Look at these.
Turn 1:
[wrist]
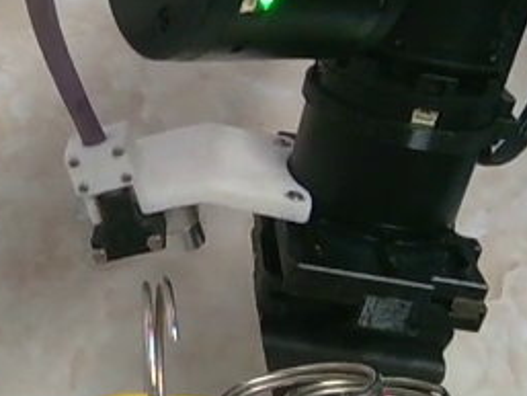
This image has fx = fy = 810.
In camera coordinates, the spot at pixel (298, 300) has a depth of 258 millimetres.
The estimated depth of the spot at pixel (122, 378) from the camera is 357 millimetres.
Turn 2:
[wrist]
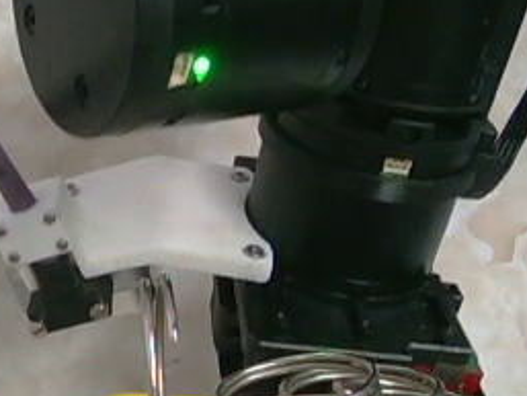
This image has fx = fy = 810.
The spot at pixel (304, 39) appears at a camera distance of 155 millimetres.
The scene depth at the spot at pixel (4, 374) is 325 millimetres.
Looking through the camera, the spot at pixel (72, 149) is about 416 millimetres away.
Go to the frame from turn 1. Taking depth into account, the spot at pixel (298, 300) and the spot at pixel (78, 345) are 149 millimetres apart.
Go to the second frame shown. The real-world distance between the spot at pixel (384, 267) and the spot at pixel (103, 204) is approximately 79 millimetres.
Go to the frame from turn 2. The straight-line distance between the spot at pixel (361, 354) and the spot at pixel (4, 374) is 176 millimetres.
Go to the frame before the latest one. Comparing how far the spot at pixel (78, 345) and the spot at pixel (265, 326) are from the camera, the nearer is the spot at pixel (265, 326).
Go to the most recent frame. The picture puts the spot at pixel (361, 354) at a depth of 212 millimetres.
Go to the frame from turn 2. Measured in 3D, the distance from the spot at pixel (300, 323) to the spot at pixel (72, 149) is 234 millimetres.
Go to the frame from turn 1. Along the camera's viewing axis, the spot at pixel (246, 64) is 532 millimetres out.
